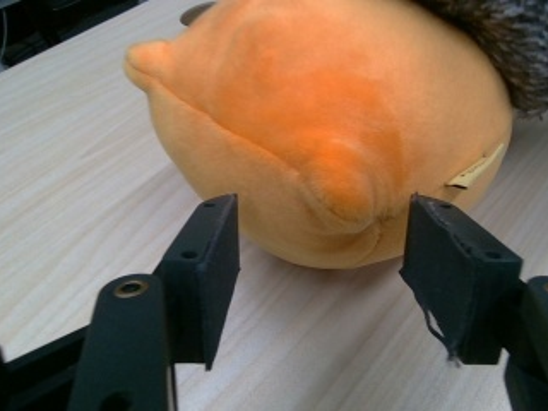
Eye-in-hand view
(1) point [209, 375] or the orange plush toy located at [315, 110] nearer to camera
Solution: The orange plush toy located at [315, 110].
(2) In terms of distance from the camera, does point [475, 278] exceed the small tag located at [473, 172]? True or false?
Solution: False.
(3) Is the camera more than 200 mm away from point [278, 53]? True or false?
Solution: False.
(4) Work out how far point [100, 317] is from the camera's viewpoint.
Solution: About 63 mm.
(5) What is the distance between the camera and point [278, 177]?
Solution: About 117 mm.
(6) Find the distance between point [531, 362] and the camera.
Solution: About 63 mm.
